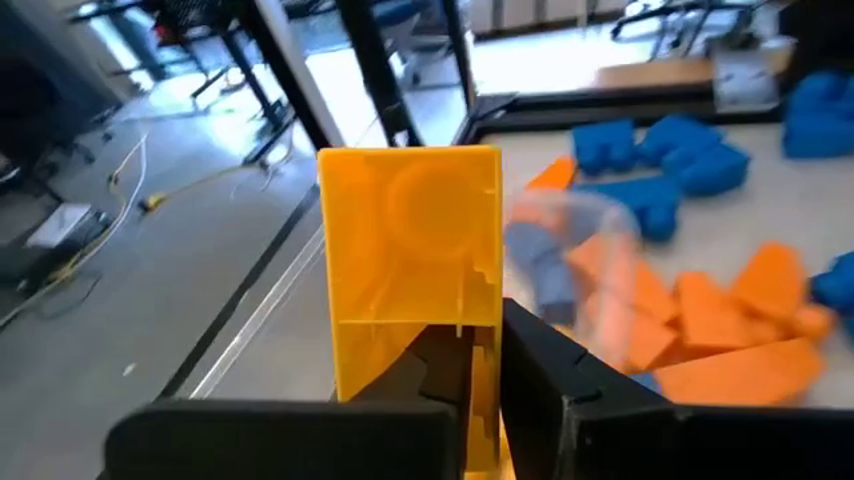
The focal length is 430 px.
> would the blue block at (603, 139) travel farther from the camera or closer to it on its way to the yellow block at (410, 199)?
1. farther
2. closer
2
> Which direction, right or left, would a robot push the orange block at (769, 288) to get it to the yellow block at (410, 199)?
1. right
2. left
2
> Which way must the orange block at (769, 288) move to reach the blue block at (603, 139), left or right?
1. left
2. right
1
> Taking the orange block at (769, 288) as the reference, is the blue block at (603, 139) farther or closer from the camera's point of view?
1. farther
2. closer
1
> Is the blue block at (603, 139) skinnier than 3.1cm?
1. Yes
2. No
2
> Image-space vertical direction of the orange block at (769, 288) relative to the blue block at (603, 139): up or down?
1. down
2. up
1
